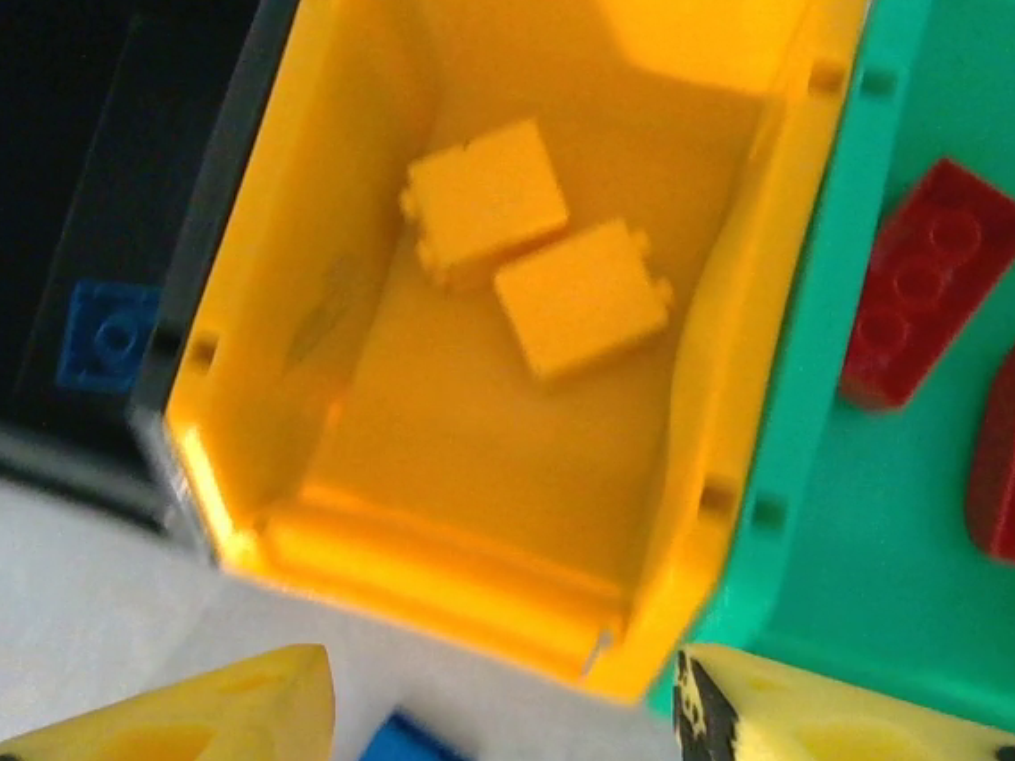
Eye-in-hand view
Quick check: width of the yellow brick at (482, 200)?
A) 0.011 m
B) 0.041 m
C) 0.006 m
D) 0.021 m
B) 0.041 m
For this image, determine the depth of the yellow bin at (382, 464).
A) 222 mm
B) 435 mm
A) 222 mm
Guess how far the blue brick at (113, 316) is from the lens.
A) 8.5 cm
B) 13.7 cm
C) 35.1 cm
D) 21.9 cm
D) 21.9 cm
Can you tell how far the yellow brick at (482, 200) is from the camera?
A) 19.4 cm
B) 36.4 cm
A) 19.4 cm
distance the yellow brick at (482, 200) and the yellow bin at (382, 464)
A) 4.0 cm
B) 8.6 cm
B) 8.6 cm
